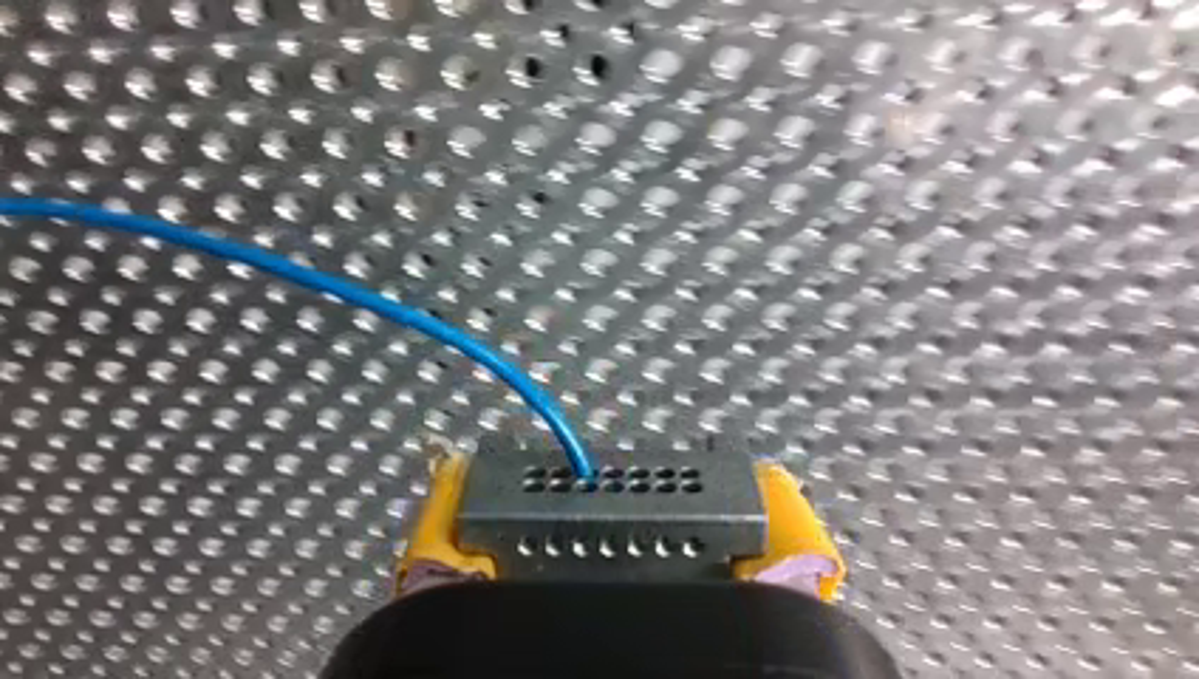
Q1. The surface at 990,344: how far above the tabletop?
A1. About 0.0 inches

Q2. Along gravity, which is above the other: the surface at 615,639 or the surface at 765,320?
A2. The surface at 615,639

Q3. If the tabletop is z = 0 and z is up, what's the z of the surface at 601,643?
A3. About 8.1 inches

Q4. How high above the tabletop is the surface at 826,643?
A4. About 7.9 inches

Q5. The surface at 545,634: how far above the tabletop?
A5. About 8.1 inches

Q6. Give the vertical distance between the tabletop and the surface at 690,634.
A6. About 8.0 inches

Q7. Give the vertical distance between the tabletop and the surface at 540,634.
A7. About 8.1 inches

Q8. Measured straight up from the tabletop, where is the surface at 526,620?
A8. About 8.0 inches

